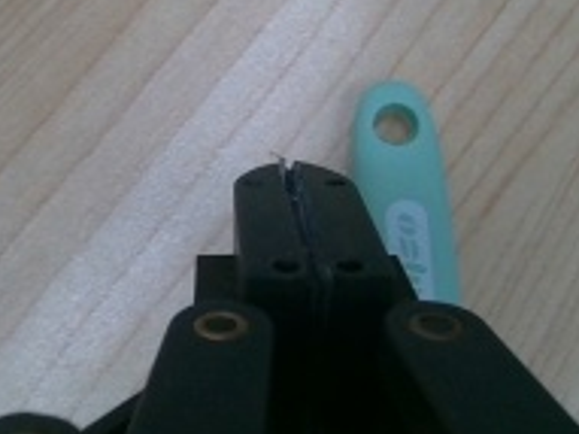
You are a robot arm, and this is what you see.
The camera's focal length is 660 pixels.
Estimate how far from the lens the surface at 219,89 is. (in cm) 12.3 cm.
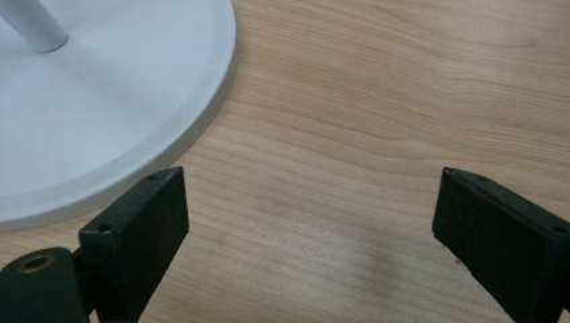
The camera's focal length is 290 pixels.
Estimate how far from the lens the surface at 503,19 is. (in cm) 18.1 cm.
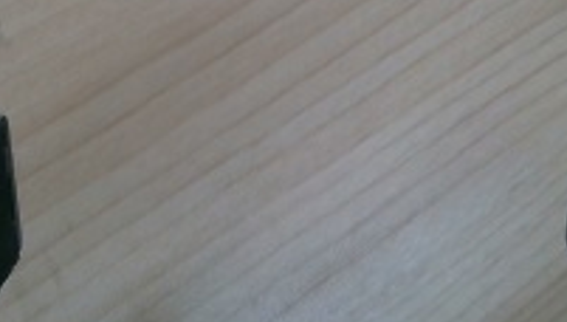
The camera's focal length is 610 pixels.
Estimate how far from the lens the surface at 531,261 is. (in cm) 13.4 cm.
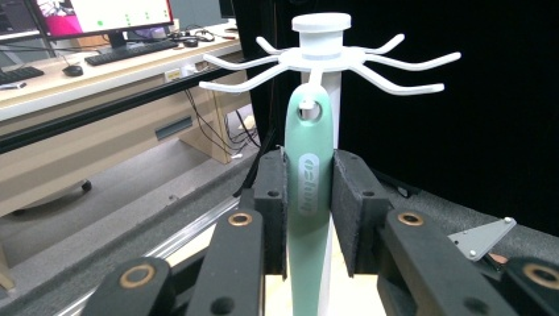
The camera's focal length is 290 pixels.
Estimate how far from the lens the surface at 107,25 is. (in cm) 144.1 cm.
